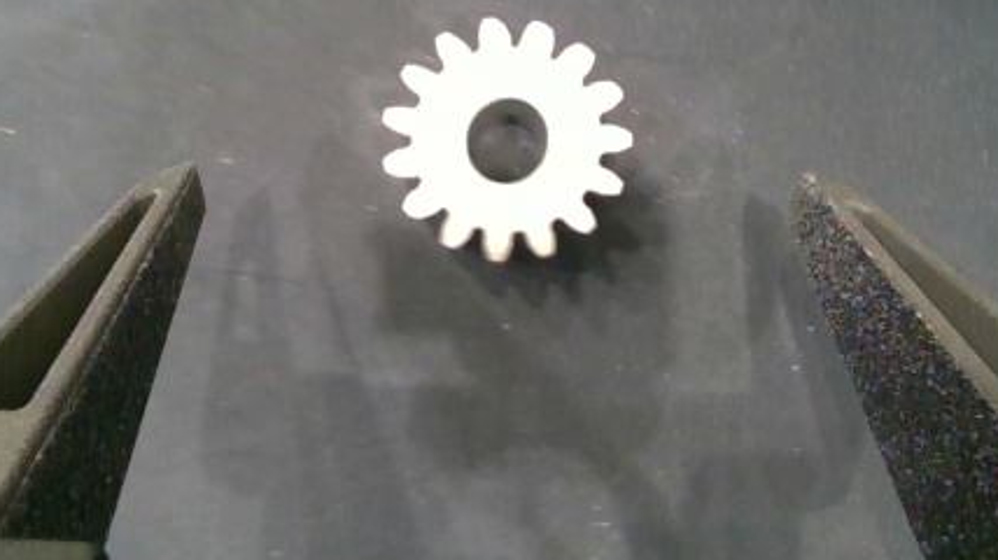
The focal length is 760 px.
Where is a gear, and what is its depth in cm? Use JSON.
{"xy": [504, 73], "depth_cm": 13.5}
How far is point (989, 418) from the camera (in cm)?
7.8
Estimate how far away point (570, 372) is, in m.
0.158
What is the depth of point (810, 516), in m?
0.156
